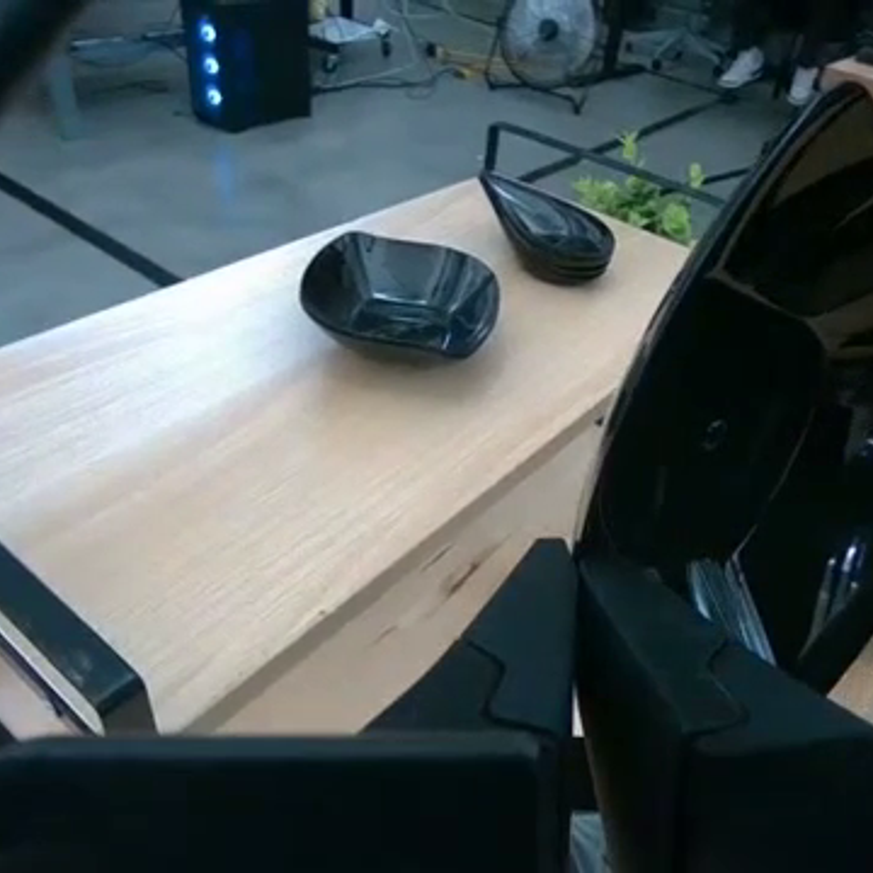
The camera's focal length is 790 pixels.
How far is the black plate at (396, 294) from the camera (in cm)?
34.5
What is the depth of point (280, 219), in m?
2.831
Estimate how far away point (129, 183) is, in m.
2.935
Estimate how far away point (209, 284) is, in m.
0.380
